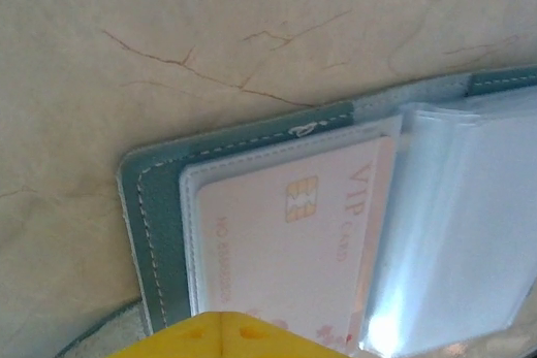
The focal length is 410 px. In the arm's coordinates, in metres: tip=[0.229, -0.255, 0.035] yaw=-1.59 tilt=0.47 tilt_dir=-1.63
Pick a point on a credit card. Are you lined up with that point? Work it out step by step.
Credit card: pixel (291, 241)
Spot straight below the gripper: (204, 308)
Offset right in the image: about 0.024 m
Offset up in the image: about 0.012 m
Image right, in the arm's axes = (cos(yaw), sin(yaw)) = (cos(-1.59), sin(-1.59)) = (-0.019, -1.000)
Image up, in the arm's axes = (-sin(yaw), cos(yaw)) = (1.000, -0.019)
Move = offset right * image right + offset up * image up = 0.024 * (-0.019, -1.000) + 0.012 * (1.000, -0.019) = (0.012, -0.024) m
New position = tip + move = (0.229, -0.255) + (0.012, -0.024) = (0.241, -0.279) m
Length of the move = sqrt(0.012^2 + (-0.024)^2) = 0.027 m
Lined up (within 0.02 m)? 0.027 >= 0.02, so no
